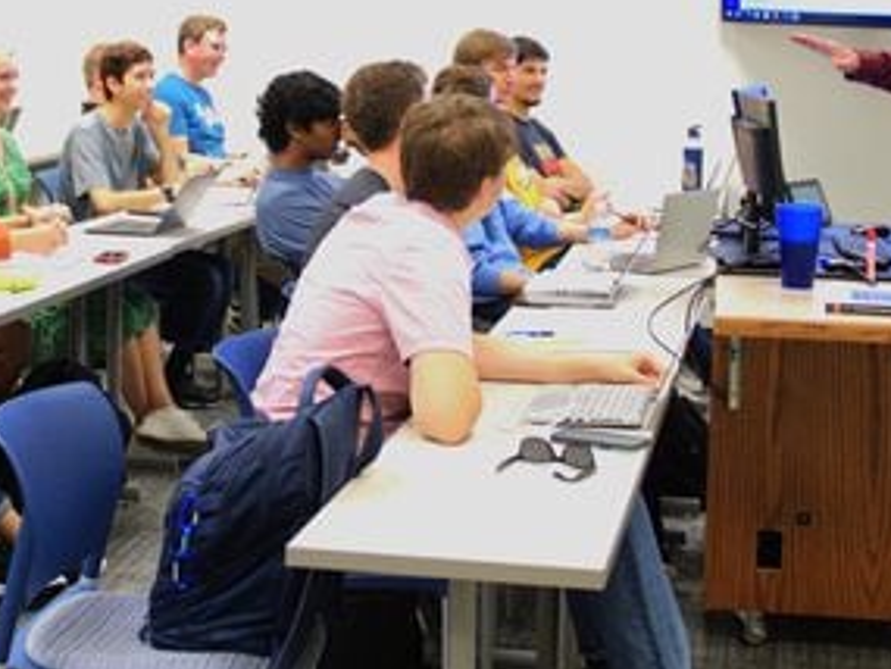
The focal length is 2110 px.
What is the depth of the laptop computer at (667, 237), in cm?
536.3
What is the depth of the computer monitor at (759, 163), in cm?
530.9
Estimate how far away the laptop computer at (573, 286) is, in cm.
495.9
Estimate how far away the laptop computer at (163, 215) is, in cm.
623.4
